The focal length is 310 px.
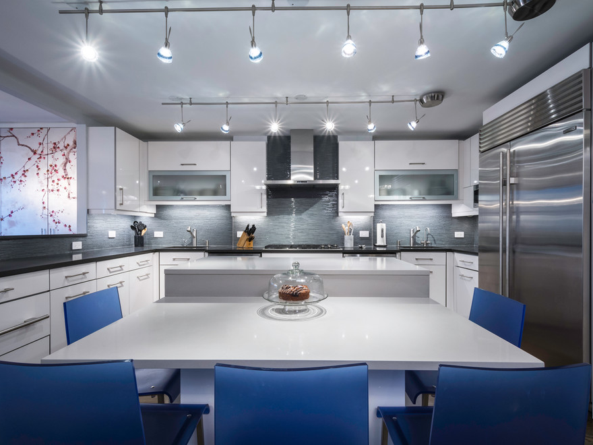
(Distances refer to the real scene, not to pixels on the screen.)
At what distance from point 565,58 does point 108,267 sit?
4.02m

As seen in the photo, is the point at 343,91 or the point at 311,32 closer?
the point at 311,32

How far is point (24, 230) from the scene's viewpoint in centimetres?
362

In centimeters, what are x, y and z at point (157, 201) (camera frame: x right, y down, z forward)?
(-181, -27, 402)

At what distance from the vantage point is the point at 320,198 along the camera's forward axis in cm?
427

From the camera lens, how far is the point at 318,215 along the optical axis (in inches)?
168

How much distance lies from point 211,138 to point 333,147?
1658 millimetres

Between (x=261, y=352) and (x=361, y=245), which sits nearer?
(x=261, y=352)

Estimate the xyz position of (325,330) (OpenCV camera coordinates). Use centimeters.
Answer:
(10, 38, 110)

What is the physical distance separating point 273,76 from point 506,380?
95.3 inches

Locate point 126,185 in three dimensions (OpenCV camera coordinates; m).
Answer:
(-1.97, -0.42, 3.58)

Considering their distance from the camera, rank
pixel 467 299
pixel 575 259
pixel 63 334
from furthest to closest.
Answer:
pixel 467 299, pixel 63 334, pixel 575 259

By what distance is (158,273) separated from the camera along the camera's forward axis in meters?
3.79

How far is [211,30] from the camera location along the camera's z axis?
188cm

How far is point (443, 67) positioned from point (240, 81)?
1.59 m

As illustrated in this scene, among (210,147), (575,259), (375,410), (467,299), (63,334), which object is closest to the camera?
(375,410)

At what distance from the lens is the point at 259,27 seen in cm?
185

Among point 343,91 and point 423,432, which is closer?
point 423,432

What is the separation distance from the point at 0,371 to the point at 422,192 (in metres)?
4.03

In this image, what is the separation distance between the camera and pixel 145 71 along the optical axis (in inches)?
93.4

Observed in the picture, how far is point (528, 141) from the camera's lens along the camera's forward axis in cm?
225

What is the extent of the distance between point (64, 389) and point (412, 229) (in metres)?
4.18

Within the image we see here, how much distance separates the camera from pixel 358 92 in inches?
109
